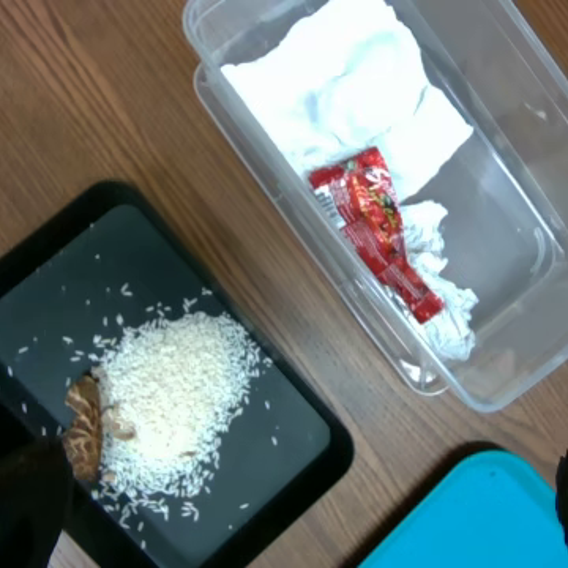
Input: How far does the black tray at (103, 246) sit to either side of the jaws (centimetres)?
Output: Left 16.1cm.
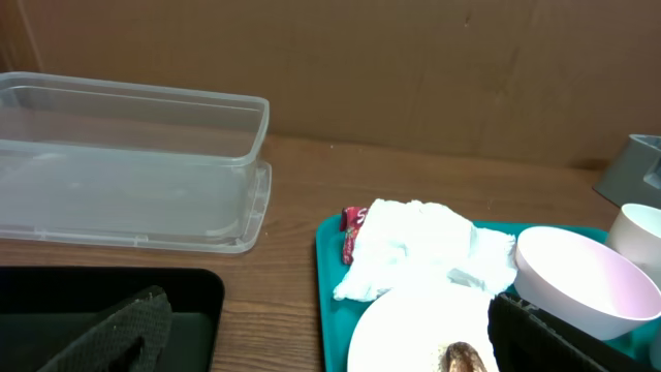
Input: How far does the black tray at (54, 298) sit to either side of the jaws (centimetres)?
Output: Left 20.8cm.
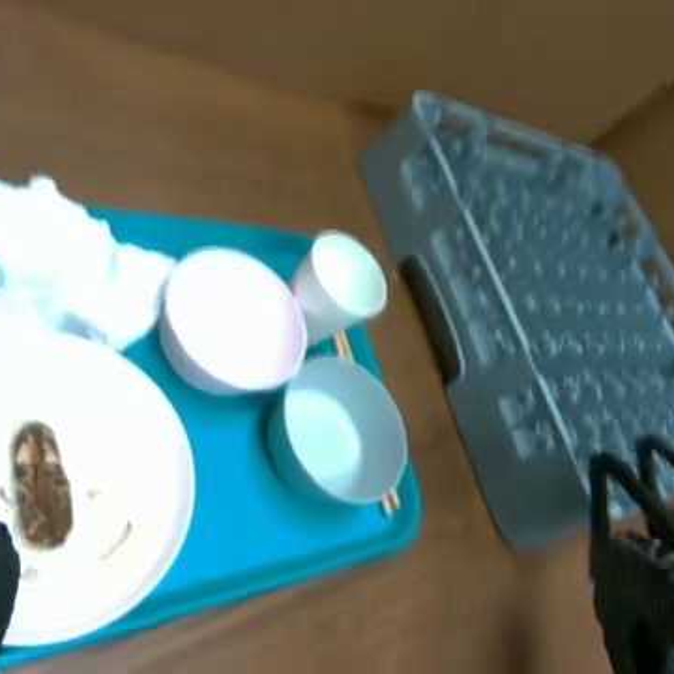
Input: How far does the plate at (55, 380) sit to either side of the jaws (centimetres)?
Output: Left 16.4cm.
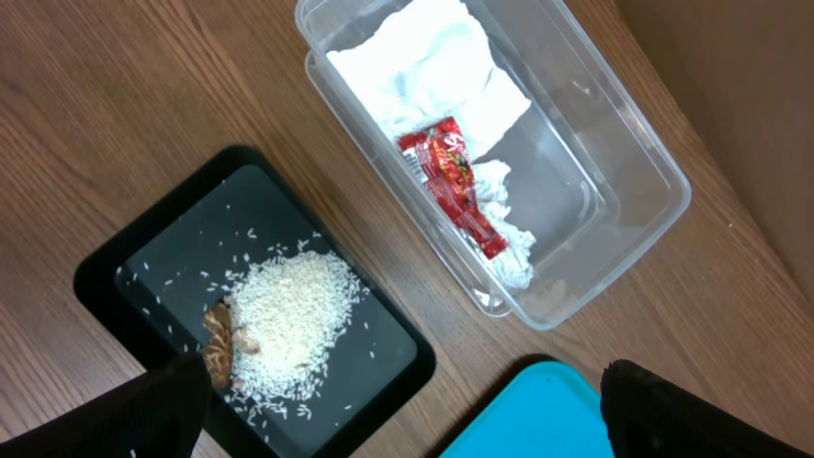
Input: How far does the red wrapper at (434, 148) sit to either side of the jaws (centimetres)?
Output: Right 2.2cm.
